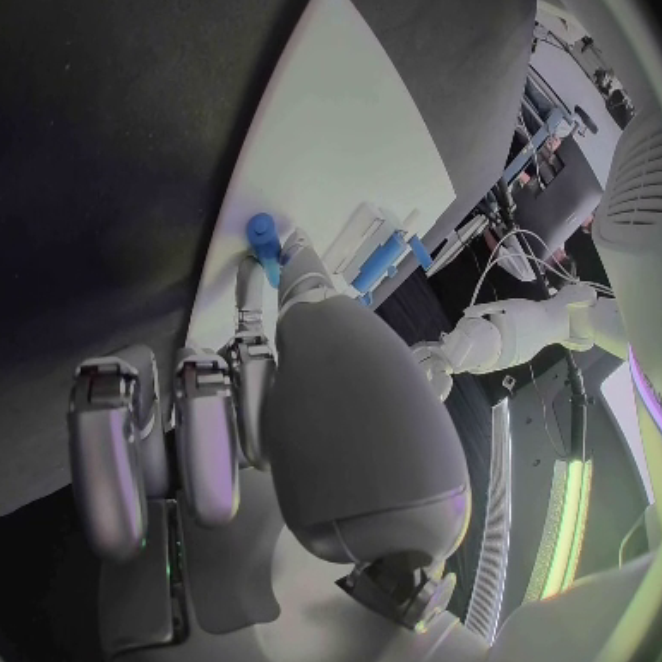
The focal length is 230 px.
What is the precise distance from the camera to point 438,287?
8.732ft

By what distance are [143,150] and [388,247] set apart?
19.2cm

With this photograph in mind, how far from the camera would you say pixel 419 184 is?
0.679 feet

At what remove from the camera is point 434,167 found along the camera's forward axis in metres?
0.202

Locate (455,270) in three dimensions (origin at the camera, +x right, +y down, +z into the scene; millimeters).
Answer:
(1511, -570, 2579)

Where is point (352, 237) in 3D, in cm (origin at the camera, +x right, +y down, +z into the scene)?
(1.8, -5.9, 18.0)

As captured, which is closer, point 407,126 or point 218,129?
point 218,129

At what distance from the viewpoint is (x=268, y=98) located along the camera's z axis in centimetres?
6.6

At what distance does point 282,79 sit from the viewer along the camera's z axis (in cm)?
6.3

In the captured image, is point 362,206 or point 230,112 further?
point 362,206

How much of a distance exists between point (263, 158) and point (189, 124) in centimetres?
3.4

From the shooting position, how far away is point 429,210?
29.0 cm

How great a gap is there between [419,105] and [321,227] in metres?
0.095

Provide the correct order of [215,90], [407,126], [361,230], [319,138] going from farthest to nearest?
[361,230] → [407,126] → [319,138] → [215,90]

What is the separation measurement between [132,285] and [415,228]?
0.323m

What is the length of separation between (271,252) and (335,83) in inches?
2.87

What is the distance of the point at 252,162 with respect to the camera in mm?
82

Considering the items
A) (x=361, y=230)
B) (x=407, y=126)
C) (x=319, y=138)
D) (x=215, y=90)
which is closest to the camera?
(x=215, y=90)

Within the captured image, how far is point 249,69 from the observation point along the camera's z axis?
56 mm

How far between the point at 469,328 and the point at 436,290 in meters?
2.483

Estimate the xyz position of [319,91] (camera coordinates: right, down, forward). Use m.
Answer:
(-0.002, -0.078, 0.075)

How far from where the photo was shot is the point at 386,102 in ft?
0.332

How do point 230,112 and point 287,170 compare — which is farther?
point 287,170
